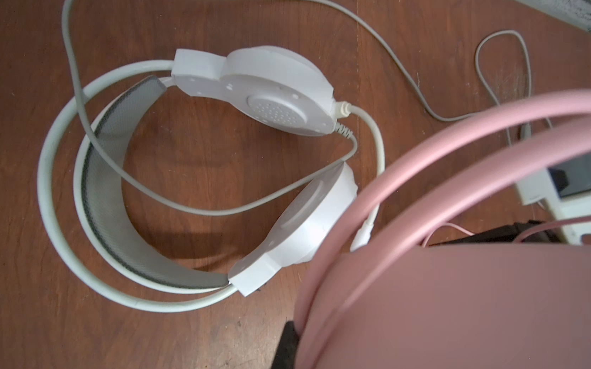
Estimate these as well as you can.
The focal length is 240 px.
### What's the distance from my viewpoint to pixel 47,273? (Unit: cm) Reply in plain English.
Measured from the camera, pixel 47,273 is 19.3 cm away.

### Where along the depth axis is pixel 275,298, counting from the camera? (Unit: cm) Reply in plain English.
From the viewpoint of this photo, pixel 275,298 is 24.5 cm away.

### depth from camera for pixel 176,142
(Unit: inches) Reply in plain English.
In camera coordinates, pixel 176,142 has a depth of 9.0 in.

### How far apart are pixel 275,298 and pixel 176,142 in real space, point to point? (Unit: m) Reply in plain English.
The distance separating pixel 275,298 and pixel 176,142 is roughly 0.174 m.

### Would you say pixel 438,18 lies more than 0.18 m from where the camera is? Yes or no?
yes

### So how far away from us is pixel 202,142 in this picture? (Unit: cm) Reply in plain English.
In this image, the depth of pixel 202,142 is roughly 23.5 cm.

